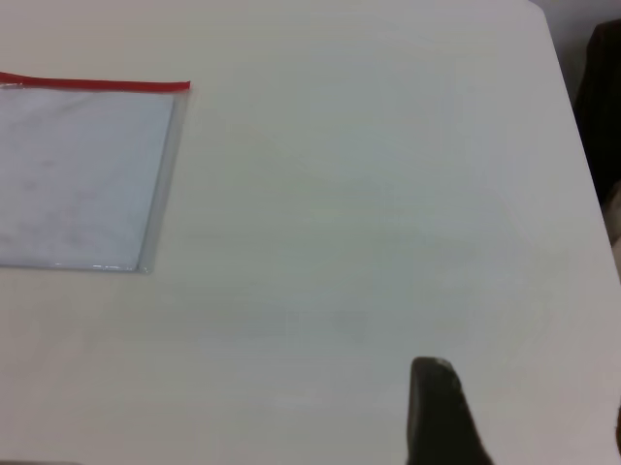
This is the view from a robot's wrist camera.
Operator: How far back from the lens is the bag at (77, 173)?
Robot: 59.1 cm
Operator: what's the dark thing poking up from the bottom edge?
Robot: probably a gripper finger
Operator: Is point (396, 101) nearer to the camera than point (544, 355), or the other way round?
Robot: point (544, 355)
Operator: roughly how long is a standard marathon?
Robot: about 42 km
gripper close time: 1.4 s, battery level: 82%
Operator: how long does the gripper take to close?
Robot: 1.4 s
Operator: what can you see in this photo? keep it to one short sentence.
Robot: a clear zip pouch with a red strip on a pale tabletop, plus a dark gripper finger at the bottom.
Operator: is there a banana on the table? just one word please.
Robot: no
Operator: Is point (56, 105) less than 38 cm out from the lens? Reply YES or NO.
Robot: NO
